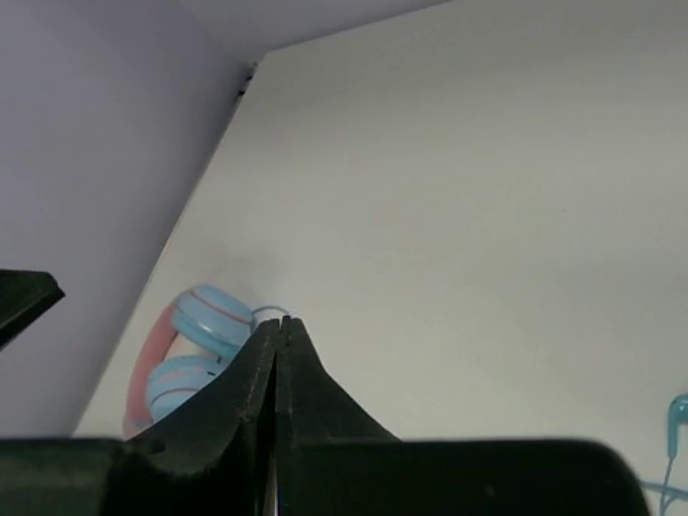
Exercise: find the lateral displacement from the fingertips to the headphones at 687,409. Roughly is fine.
22 cm right to line up with the headphones at 687,409.
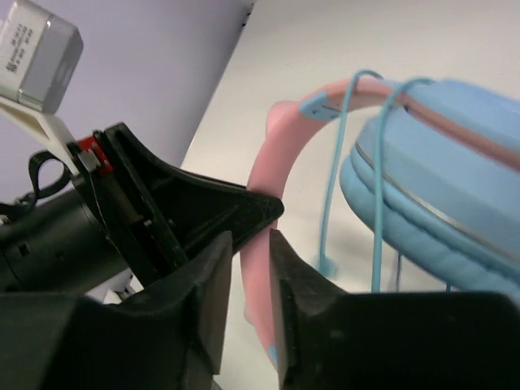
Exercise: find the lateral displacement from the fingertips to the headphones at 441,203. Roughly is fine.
6 cm right to line up with the headphones at 441,203.
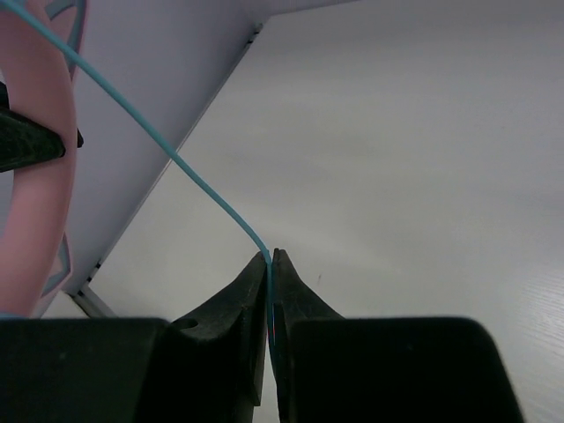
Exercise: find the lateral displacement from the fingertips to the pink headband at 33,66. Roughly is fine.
11 cm left to line up with the pink headband at 33,66.
